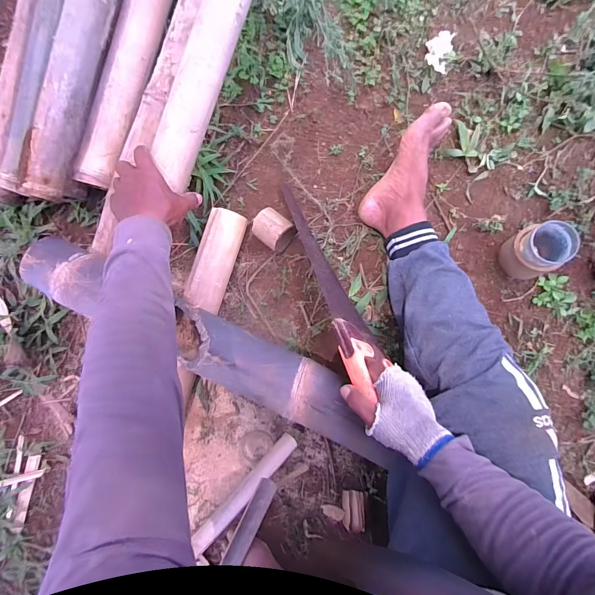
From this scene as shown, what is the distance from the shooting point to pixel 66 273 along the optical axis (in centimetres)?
55.6

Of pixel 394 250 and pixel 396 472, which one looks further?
pixel 394 250

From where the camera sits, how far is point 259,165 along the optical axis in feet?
2.275

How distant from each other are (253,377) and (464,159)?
0.542 metres

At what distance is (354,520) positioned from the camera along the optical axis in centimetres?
62.2

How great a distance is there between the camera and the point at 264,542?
0.642 m

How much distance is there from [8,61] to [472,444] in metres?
1.042

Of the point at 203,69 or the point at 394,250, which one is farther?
the point at 394,250

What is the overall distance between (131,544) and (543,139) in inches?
31.96

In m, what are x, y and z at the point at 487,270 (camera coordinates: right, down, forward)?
(0.346, -0.049, 0.624)

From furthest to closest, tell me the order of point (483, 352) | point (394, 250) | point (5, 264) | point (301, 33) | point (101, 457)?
point (5, 264) > point (301, 33) > point (394, 250) > point (483, 352) > point (101, 457)

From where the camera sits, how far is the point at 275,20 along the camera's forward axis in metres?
0.666

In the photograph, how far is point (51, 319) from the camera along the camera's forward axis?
700 mm

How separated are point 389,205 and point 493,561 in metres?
0.495

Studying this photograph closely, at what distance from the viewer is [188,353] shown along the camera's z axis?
60.2 cm

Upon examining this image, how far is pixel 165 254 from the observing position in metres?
0.431

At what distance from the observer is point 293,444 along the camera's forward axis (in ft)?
2.062

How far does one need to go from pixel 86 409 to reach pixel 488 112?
2.520ft

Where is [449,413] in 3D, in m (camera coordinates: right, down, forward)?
(0.205, 0.156, 0.463)

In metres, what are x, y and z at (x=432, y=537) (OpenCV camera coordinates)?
(0.167, 0.297, 0.425)

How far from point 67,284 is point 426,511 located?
622mm

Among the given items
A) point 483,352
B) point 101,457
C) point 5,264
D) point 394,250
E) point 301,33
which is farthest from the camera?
point 5,264

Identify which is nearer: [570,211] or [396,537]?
[396,537]
